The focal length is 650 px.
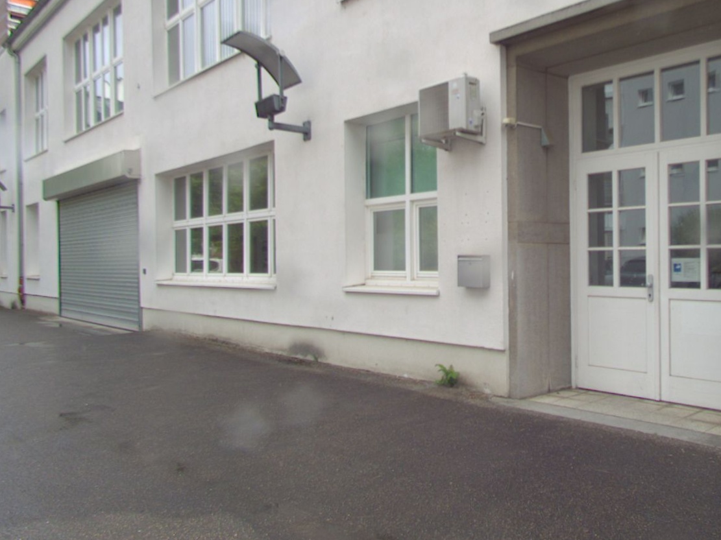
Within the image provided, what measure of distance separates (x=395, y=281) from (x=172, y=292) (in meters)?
6.32

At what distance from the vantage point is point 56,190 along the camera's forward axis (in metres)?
17.8

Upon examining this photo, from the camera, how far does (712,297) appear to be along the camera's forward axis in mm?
5378

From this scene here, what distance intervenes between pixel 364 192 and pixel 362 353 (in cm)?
201

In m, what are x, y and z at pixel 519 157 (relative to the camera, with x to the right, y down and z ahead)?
(1.55, -1.06, 6.13)

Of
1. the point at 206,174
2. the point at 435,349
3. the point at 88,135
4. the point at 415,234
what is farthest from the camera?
the point at 88,135

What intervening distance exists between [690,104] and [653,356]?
15.4 feet

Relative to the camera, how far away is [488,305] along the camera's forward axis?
6438 millimetres

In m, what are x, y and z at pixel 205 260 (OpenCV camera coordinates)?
(-2.82, -0.18, 12.50)

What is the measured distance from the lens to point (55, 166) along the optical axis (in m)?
19.5

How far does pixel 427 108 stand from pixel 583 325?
2698 mm

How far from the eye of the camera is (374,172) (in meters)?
8.79

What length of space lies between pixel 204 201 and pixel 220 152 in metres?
4.12

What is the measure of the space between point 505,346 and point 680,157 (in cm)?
237

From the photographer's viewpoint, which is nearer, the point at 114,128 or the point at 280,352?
the point at 280,352

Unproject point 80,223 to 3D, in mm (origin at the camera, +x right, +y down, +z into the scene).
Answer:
(-7053, -1178, 17656)

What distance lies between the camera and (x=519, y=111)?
613cm

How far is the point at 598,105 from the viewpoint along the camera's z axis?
6651 mm

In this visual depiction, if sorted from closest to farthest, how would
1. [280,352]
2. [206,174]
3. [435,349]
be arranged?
[435,349], [280,352], [206,174]

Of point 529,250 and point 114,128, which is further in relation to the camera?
point 114,128

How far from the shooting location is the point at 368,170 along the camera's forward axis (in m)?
8.53

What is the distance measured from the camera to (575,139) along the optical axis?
256 inches
